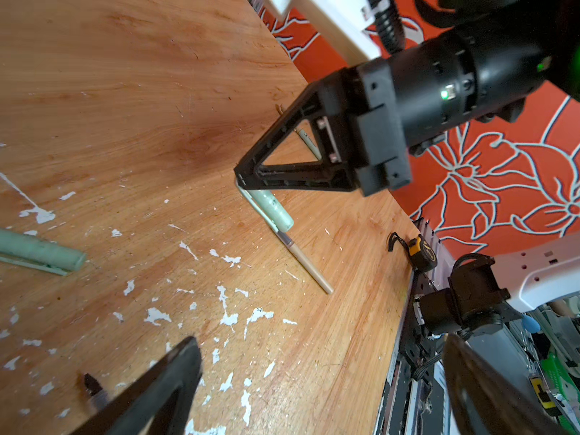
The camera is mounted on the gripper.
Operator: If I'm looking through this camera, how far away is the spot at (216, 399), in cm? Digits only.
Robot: 20.8
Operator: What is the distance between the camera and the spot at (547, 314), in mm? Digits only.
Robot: 934
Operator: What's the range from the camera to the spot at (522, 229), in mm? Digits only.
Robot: 534
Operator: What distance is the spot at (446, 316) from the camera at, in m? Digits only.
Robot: 0.364
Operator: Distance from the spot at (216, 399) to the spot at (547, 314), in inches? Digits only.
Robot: 54.9
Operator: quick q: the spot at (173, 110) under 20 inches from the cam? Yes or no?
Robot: yes
